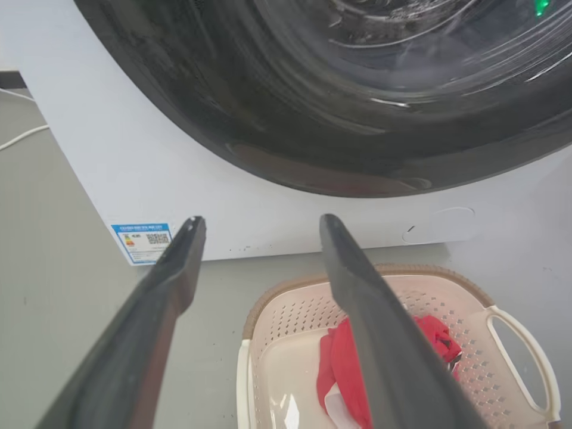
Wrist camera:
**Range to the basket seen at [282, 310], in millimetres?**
Depth: 373 mm.

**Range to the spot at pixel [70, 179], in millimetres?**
Depth: 603 mm.

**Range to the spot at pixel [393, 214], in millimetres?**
Depth: 468 mm.

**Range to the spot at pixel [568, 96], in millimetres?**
Depth: 268 mm.

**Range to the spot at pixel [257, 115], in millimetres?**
Depth: 237 mm.

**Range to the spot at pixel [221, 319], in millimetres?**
Depth: 460 mm.

